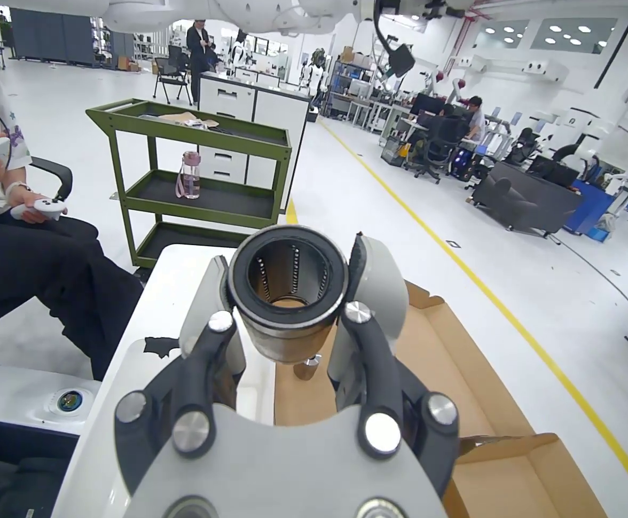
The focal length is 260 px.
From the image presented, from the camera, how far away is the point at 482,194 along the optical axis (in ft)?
10.890

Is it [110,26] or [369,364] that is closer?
[369,364]

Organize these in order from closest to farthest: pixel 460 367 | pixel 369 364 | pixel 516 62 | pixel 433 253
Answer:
pixel 369 364 < pixel 460 367 < pixel 433 253 < pixel 516 62

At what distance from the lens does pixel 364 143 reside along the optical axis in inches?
188.71

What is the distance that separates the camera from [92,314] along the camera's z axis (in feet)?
1.782

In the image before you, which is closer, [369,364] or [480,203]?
[369,364]

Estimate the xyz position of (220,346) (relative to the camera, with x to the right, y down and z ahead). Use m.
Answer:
(-0.029, 0.027, 0.079)

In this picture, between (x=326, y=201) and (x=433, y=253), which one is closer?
(x=433, y=253)

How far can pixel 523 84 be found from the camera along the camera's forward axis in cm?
470.6

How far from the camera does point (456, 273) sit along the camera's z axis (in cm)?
199.6

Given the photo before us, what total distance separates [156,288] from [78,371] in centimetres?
71.5

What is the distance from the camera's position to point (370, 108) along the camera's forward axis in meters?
5.292

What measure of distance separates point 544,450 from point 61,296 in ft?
3.092

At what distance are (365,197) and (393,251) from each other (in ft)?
3.077

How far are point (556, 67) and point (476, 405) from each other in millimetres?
6714

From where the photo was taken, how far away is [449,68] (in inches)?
214.23

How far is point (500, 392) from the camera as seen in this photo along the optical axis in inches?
19.04

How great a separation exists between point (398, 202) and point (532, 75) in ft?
15.223

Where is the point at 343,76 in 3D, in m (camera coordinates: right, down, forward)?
(0.599, -3.800, 5.175)

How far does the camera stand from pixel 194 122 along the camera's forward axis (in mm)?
971

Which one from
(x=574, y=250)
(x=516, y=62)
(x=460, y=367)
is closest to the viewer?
(x=460, y=367)

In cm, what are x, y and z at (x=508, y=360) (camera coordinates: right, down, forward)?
(106.6, 55.4, 140.0)

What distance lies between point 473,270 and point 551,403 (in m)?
1.065
